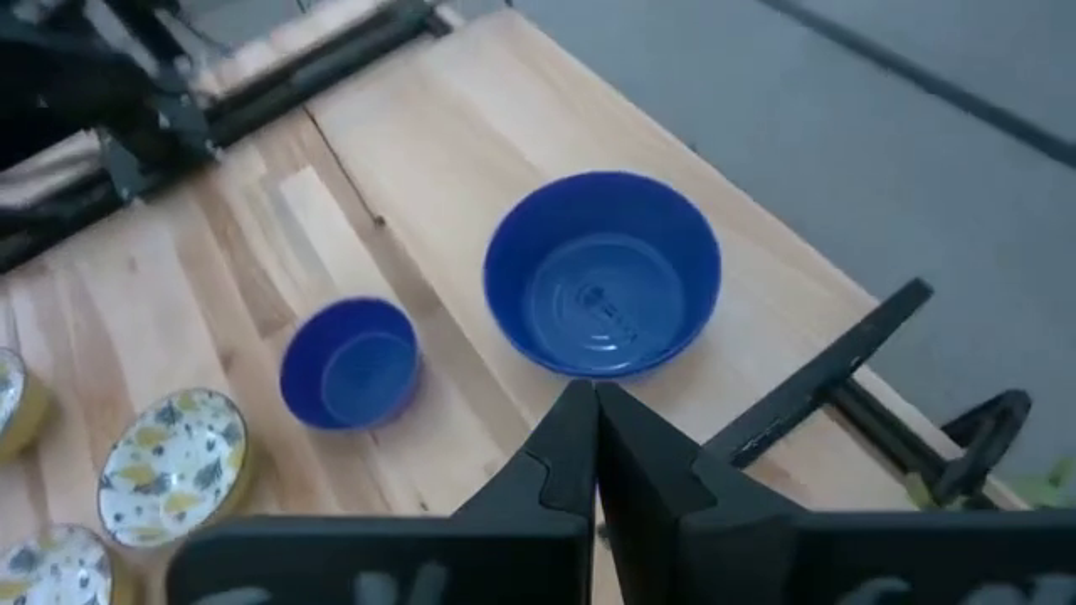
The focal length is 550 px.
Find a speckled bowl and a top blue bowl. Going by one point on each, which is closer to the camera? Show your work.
Speckled bowl: at (61, 568), depth ≈ 42.2 cm
Top blue bowl: at (602, 257), depth ≈ 32.2 cm
Compare the depths: 32.2 < 42.2
Answer: top blue bowl
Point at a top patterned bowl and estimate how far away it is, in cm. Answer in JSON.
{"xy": [174, 484], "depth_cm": 45.9}
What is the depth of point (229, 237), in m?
0.609
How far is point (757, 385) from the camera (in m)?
0.291
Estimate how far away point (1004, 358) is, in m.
1.269
